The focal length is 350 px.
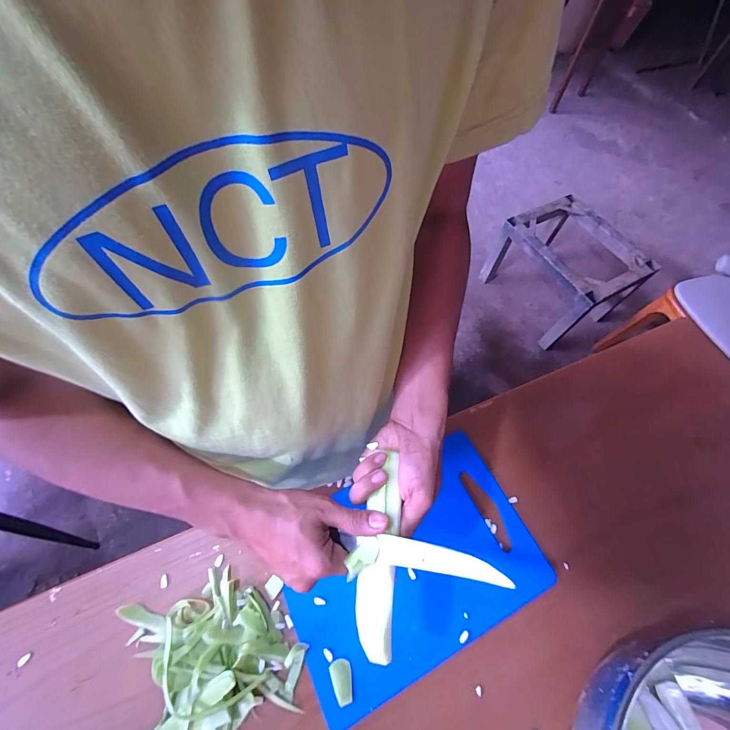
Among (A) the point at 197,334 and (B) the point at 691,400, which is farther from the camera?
(B) the point at 691,400

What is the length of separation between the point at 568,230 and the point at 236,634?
2440mm

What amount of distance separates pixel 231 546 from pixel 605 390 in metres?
0.675

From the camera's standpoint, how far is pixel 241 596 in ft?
1.491

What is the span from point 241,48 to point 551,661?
0.639 meters

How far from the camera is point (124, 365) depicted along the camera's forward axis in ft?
0.715

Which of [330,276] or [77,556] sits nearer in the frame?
[330,276]

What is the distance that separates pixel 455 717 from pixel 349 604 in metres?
0.167

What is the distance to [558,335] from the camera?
1.486 m

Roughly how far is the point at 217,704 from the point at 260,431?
0.343 meters

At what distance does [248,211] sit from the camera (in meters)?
0.177

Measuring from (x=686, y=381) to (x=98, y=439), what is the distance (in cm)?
90.4

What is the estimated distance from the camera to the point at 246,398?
271 millimetres

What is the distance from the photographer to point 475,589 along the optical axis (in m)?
0.462

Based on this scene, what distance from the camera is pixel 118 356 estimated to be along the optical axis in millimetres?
209

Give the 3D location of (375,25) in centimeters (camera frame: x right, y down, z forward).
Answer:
(0.4, -14.0, 14.4)

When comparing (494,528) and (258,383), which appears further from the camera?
(494,528)

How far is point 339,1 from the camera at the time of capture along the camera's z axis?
0.436ft

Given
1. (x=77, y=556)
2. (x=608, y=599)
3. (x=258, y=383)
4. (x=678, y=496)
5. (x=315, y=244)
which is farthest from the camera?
(x=77, y=556)

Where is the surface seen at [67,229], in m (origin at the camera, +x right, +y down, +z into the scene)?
(-0.122, -0.056, 0.144)

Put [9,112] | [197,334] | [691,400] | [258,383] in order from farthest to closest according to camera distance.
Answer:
[691,400] → [258,383] → [197,334] → [9,112]

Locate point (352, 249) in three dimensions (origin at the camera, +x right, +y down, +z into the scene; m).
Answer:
(-0.007, -0.070, 0.211)

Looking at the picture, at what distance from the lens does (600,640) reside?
1.457 ft
